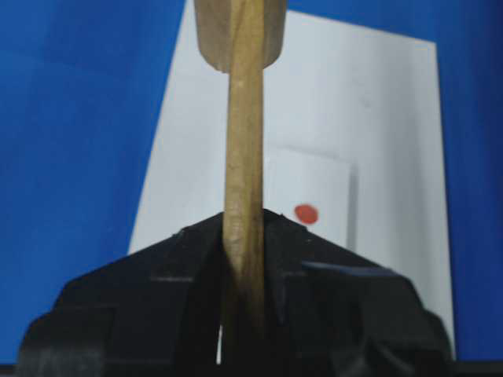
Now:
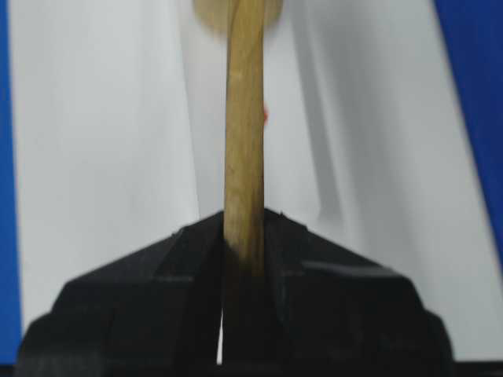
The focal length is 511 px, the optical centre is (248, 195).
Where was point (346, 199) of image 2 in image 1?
out of view
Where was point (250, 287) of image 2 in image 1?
moved
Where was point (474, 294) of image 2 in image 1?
out of view
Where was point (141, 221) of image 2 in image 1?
out of view
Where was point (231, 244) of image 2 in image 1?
moved
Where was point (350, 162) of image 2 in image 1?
out of view
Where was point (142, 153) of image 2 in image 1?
out of view
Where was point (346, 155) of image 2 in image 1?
out of view
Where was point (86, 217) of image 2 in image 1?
out of view
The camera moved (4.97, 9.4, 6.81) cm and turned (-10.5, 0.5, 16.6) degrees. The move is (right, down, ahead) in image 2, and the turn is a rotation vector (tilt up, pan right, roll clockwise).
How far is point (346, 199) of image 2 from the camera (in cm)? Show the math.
Match in image 1: out of view, so can't triangulate
Depth by eye ~ 26.6 cm
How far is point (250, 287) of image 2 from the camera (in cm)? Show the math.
Match in image 1: it moved, so can't triangulate
Depth by eye ~ 12.4 cm
